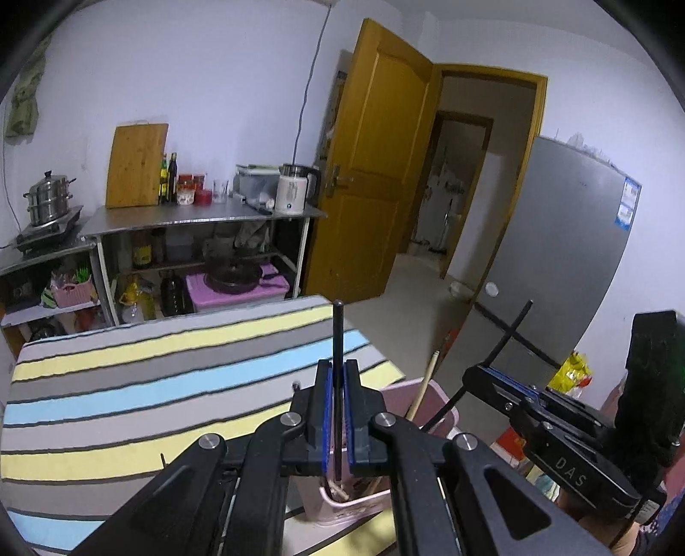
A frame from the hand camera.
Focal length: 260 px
Question: Depth reading at the spot at pixel (x=378, y=290) in m? Digits only.
Answer: 2.20

Question: The spot at pixel (x=345, y=152): more than 3 metres from the lens or not? Reply YES or NO.
Answer: NO

Question: Please compare the spot at pixel (x=308, y=128) and the spot at pixel (x=397, y=264) and say which is nearer to the camera.
Answer: spot at pixel (x=308, y=128)

